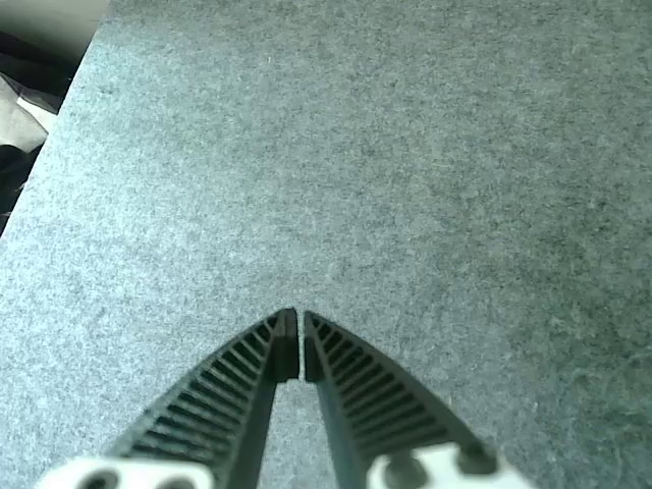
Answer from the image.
### Between pixel (103, 37) and pixel (116, 436), what's closest to the camera?
(A) pixel (103, 37) (B) pixel (116, 436)
B

### How far does pixel (577, 322) lie from the point of view of this shot?
(A) 12 inches (B) 7 inches
A

### What's the straight distance from pixel (577, 322) over to pixel (529, 132)?
(A) 11 inches (B) 6 inches
B

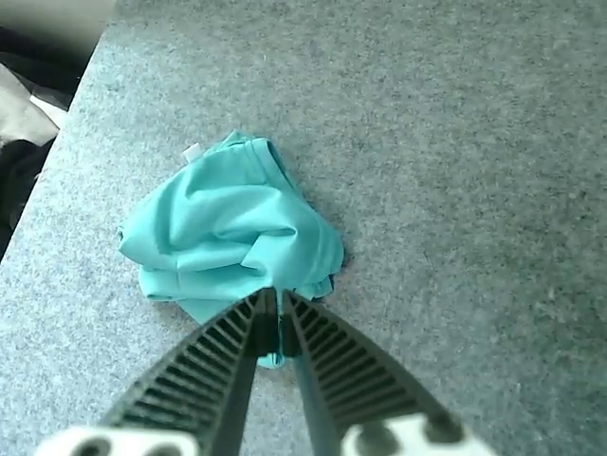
### Between pixel (340, 55) and pixel (392, 299), what's closest to the camera?
(A) pixel (340, 55) (B) pixel (392, 299)
B

### How far does pixel (441, 143) lie from the point of view of this shot?
(A) 64 inches (B) 30 inches (C) 7 inches (D) 14 inches
D

### What's the straight distance from pixel (392, 299) over to pixel (340, 55)?
(A) 14 inches (B) 6 inches (C) 9 inches (D) 4 inches
C

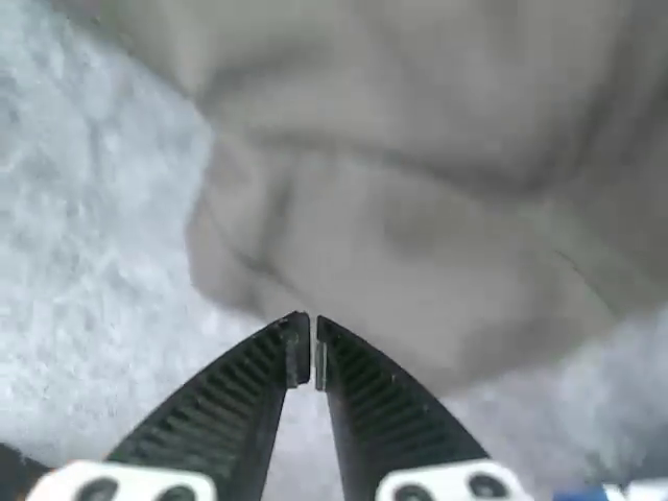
### Between pixel (325, 89) and pixel (174, 307), what's closest to the camera?
(A) pixel (174, 307) (B) pixel (325, 89)
B

### How far does pixel (86, 248) lie from the point of view of this shot?
(A) 7 inches (B) 13 inches
A

### What's the straight distance from pixel (77, 366) over to pixel (74, 221)?
(A) 2 inches (B) 3 inches
B

